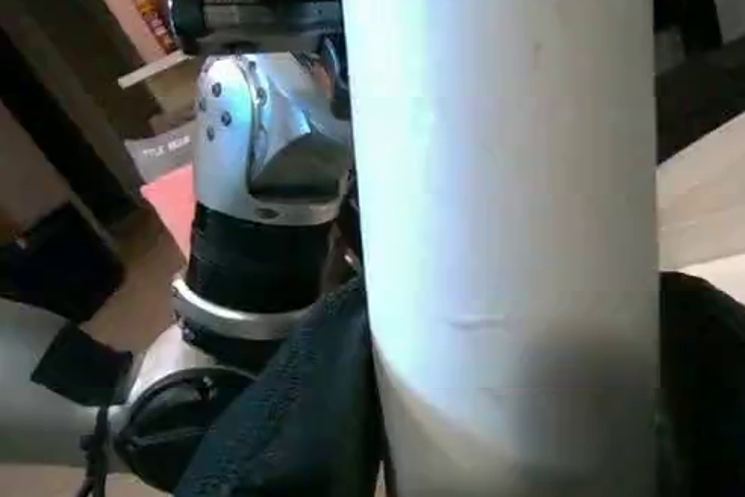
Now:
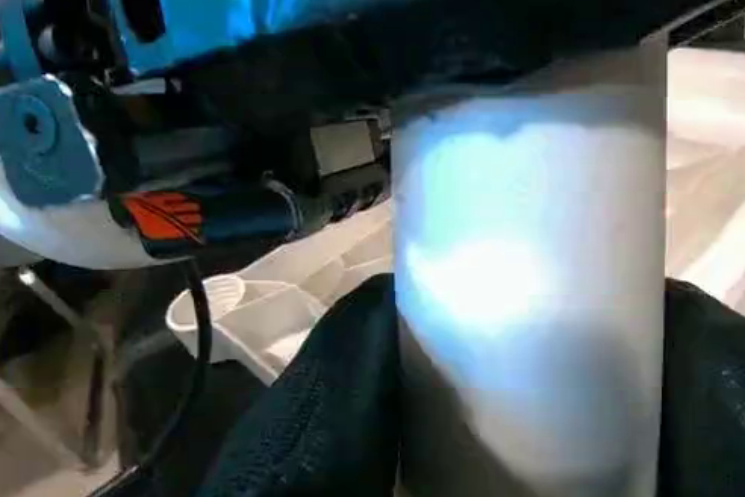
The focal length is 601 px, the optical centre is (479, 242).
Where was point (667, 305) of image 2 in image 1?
on the gripper
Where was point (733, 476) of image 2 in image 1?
on the gripper
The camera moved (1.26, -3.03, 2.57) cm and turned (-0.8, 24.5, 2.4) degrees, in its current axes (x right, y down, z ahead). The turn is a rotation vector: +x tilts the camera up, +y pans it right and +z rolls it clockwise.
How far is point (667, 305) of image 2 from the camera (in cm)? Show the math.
Match in image 1: it moves with the camera, so can't triangulate
Estimated depth: about 9.0 cm
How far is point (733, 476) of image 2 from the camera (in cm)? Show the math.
Match in image 1: it moves with the camera, so can't triangulate
Estimated depth: about 6.8 cm
